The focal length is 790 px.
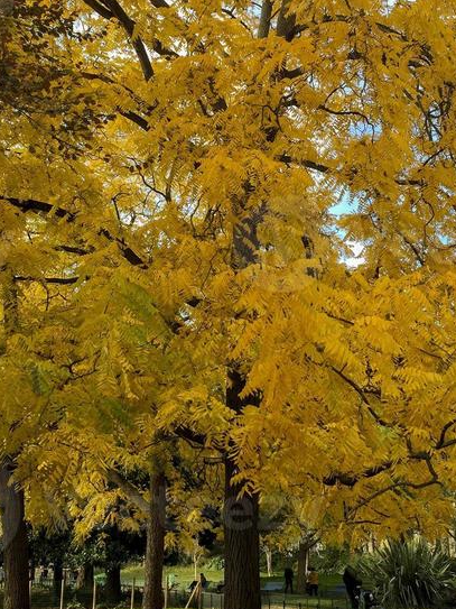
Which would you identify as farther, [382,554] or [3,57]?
[382,554]

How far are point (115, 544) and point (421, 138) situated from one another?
27824 millimetres

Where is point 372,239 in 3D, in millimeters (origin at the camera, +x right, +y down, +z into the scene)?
(1335, -604, 7259)

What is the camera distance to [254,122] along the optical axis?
718cm

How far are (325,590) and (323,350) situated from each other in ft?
104

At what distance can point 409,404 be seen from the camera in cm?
490

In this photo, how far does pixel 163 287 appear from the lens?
6709 mm

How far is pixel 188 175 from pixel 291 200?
2.23 metres

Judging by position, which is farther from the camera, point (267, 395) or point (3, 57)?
point (3, 57)

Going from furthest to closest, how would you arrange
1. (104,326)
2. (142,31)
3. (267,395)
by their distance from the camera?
(142,31), (104,326), (267,395)

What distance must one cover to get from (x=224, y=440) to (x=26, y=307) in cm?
285

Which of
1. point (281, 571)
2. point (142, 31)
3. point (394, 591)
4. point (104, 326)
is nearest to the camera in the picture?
point (104, 326)

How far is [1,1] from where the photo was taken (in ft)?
21.0

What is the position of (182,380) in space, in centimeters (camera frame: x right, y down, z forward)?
(-47, 78, 814)

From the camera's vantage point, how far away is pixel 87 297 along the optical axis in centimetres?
648

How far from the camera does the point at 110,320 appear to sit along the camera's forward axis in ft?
19.9

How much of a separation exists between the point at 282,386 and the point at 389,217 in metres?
3.24

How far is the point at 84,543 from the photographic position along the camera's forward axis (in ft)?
106

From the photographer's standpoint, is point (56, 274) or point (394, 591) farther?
point (394, 591)

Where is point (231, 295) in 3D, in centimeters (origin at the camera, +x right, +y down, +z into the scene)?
(3, -7, 603)

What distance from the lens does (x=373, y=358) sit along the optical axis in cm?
450

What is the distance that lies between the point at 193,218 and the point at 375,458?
3548mm

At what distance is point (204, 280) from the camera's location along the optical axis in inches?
271
